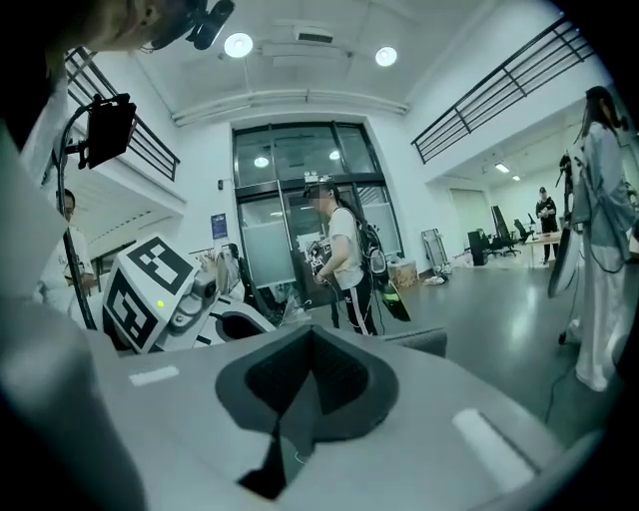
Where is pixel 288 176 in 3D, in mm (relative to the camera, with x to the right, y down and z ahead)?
(-630, -1654, 3153)

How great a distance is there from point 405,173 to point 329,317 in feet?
12.52

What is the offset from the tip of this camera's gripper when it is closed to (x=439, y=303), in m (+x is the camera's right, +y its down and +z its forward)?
(1.819, 0.741, 1.670)

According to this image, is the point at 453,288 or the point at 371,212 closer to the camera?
the point at 453,288

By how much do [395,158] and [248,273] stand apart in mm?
4314

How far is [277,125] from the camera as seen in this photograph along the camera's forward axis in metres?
3.17

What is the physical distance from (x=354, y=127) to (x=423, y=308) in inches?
187.68

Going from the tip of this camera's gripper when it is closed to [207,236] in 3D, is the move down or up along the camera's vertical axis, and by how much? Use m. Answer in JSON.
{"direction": "up", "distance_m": 0.311}

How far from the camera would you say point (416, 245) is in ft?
10.35

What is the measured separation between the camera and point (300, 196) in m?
3.12

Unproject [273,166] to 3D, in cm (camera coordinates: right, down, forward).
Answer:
(-98.0, -190.8, 310.8)

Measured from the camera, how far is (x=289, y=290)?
3021 mm

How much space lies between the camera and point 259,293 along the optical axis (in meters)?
2.43

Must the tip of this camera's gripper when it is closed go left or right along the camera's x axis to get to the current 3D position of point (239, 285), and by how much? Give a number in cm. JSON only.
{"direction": "left", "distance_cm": 123.1}

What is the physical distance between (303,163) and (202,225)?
100.42 inches

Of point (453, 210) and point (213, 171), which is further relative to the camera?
point (453, 210)

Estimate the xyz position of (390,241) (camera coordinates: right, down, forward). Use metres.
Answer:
(1.784, -0.212, 3.379)

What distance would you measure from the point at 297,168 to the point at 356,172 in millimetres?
1484

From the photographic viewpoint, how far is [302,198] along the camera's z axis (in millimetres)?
3123

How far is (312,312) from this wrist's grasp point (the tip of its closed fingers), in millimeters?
2892

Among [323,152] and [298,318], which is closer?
[298,318]

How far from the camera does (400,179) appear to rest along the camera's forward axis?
10.562 feet

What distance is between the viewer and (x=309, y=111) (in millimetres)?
2959

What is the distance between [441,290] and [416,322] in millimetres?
1140

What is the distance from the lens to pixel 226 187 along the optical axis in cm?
258.5
